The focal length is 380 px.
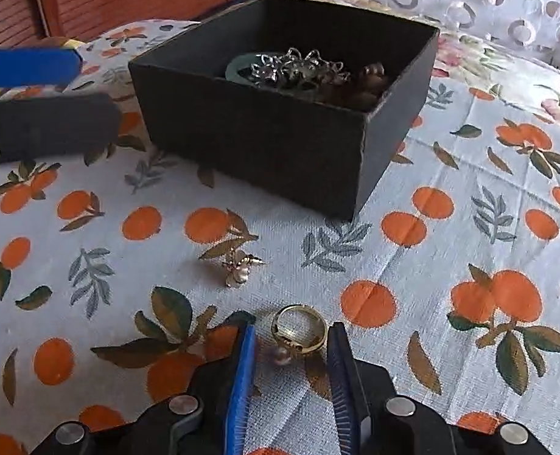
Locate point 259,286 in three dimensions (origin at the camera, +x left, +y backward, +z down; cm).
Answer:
(0.8, -14.8, 2.3)

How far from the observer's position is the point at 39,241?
16.9 cm

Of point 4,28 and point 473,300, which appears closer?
point 473,300

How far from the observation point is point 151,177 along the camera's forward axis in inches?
7.64

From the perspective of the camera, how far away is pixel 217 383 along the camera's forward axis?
0.088 metres

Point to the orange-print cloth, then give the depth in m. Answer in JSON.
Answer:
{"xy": [537, 257], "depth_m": 0.149}

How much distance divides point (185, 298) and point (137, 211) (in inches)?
2.32

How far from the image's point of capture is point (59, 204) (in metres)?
0.185

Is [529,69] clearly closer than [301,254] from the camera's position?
No

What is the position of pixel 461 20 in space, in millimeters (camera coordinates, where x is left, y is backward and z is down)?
(-947, -1596, -1110)

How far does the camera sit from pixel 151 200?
0.599 feet

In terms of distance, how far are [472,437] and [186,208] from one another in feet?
0.500

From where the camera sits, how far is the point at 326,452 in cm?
10.5

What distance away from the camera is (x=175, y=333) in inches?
5.33

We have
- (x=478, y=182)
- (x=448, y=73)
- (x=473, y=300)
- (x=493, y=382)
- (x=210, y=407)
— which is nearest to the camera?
(x=210, y=407)

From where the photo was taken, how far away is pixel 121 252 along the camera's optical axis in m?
0.162

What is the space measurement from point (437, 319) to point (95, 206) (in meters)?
0.173

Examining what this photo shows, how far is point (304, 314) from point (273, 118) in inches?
3.02
